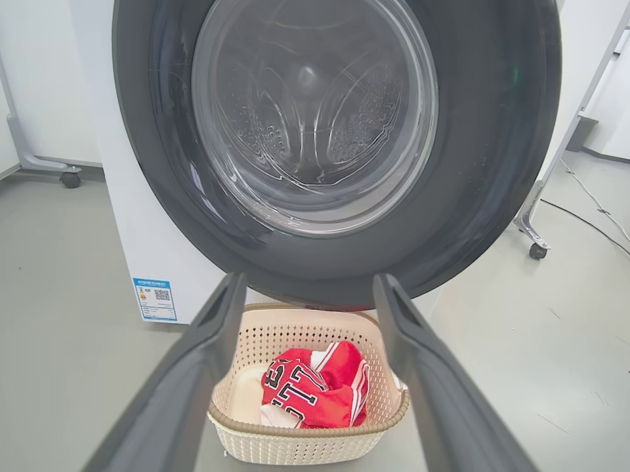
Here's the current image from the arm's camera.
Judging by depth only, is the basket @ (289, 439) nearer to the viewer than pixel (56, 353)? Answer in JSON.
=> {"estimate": true}
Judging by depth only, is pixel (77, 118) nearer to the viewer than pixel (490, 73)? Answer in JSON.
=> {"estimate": false}
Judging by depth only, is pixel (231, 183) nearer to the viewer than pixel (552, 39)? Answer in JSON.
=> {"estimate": false}
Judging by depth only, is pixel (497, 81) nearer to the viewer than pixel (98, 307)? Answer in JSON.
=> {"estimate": true}
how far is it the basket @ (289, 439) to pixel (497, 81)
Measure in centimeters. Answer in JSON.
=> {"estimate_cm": 44.0}
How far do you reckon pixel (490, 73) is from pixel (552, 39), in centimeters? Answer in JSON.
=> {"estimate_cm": 4.9}
